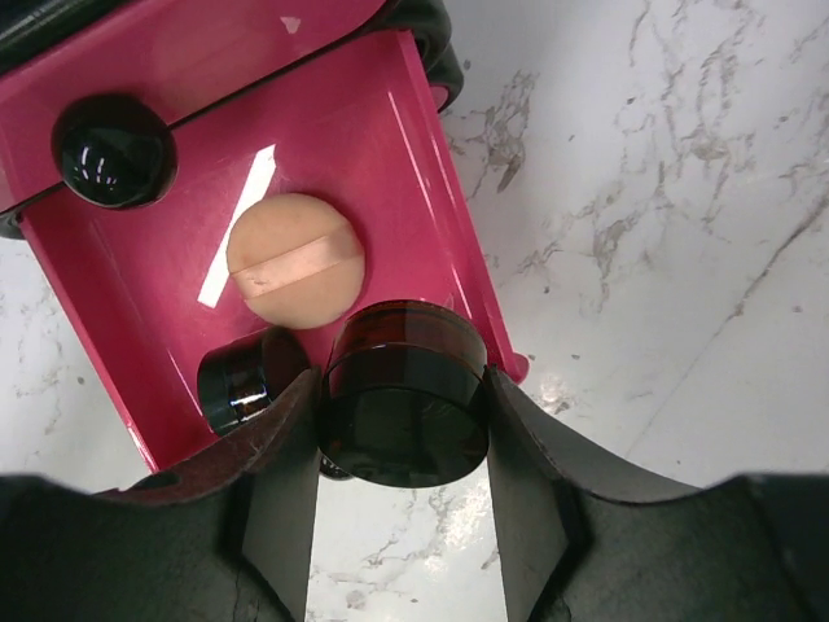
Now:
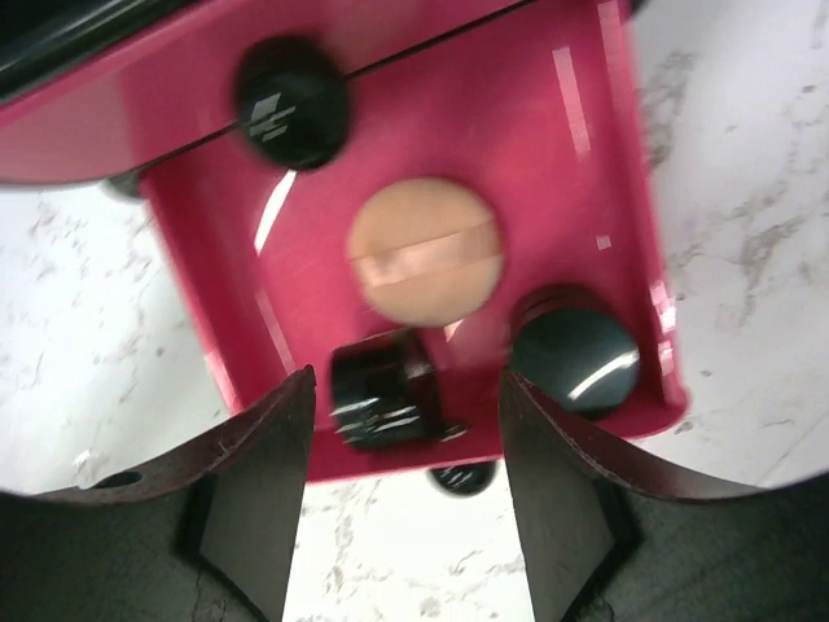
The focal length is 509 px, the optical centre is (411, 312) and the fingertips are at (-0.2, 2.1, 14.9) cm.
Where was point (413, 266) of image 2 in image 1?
[283, 274]
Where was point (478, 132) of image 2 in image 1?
[325, 154]
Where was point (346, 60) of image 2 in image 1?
[171, 110]
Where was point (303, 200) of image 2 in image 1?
[184, 223]
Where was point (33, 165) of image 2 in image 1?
out of view
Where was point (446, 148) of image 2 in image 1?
[300, 168]
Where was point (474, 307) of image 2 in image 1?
[347, 305]
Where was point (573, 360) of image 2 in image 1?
[427, 346]
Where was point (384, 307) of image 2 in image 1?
[266, 313]
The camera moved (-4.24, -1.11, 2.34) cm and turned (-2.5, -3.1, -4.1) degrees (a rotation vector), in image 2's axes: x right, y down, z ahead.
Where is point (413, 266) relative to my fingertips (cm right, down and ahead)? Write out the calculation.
Match in image 1: (283, 274)
Lens distortion: small
Without the rotation = (283, 274) rotated by (2.5, 3.1, 4.1) degrees = (315, 244)
Shift in x = 315 - 413 = -98 px
Pixels from centre = 315 - 411 = -96 px
Depth = (focal length * move right - pixels from centre * move ahead) / shift = (509 * (-4.24) - (-96) * 2.34) / (-98) = (-2158.16 - (-224.64)) / (-98) = -1933.52 / (-98) = 19.7 cm
Right of the camera = (x - centre x) * depth / focal length = (413 - 411) * 19.7 / 509 = 0.1 cm
Down from the camera = (y - centre y) * depth / focal length = (266 - 312) * 19.7 / 509 = -1.8 cm
From the fingertips = (right, down, depth) - fingertips = (0.1, -1.8, 19.7) - (-0.2, 2.1, 14.9) = (0.3, -3.9, 4.8) cm
If I closed now, would that point be between the fingertips? no
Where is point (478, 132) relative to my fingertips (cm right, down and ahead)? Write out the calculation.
Match in image 1: (325, 154)
Lens distortion: small
Without the rotation = (325, 154) rotated by (2.5, 3.1, 4.1) degrees = (364, 126)
Shift in x = 364 - 478 = -114 px
Pixels from centre = 364 - 411 = -47 px
Depth = (focal length * move right - pixels from centre * move ahead) / shift = (509 * (-4.24) - (-47) * 2.34) / (-114) = (-2158.16 - (-109.98)) / (-114) = -2048.18 / (-114) = 18.0 cm
Right of the camera = (x - centre x) * depth / focal length = (478 - 411) * 18.0 / 509 = 2.4 cm
Down from the camera = (y - centre y) * depth / focal length = (132 - 312) * 18.0 / 509 = -6.4 cm
From the fingertips = (right, down, depth) - fingertips = (2.4, -6.4, 18.0) - (-0.2, 2.1, 14.9) = (2.6, -8.5, 3.1) cm
If I closed now, would that point be between the fingertips? no
